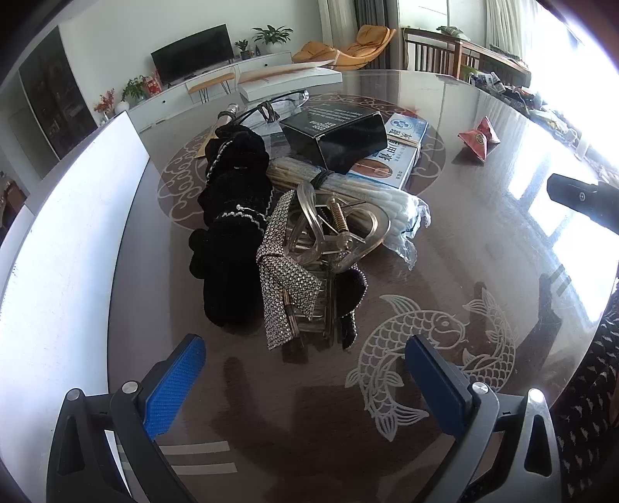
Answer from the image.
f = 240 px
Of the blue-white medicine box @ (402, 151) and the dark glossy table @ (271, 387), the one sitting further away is the blue-white medicine box.
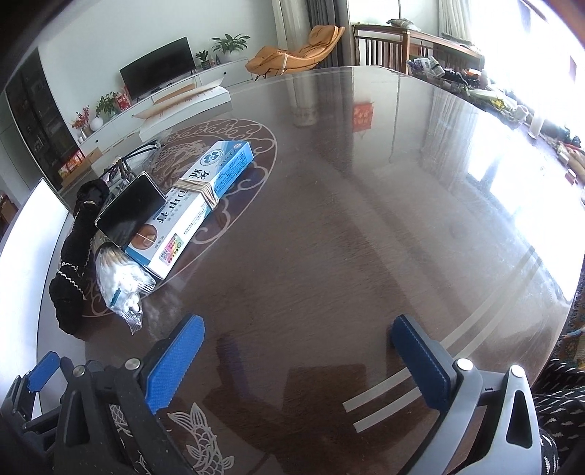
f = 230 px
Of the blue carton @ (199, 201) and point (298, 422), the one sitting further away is the blue carton @ (199, 201).
